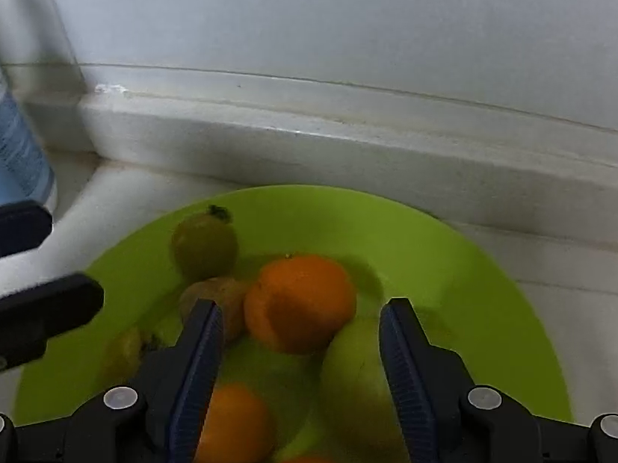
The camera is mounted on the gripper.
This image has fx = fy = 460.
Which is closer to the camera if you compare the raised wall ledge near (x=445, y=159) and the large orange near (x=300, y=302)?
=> the large orange
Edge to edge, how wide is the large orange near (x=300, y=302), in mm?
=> 41 mm
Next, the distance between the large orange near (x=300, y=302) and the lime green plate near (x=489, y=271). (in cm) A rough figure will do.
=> 8 cm
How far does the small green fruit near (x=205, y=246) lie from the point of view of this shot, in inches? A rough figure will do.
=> 7 in
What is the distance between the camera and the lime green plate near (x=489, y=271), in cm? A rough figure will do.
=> 18 cm
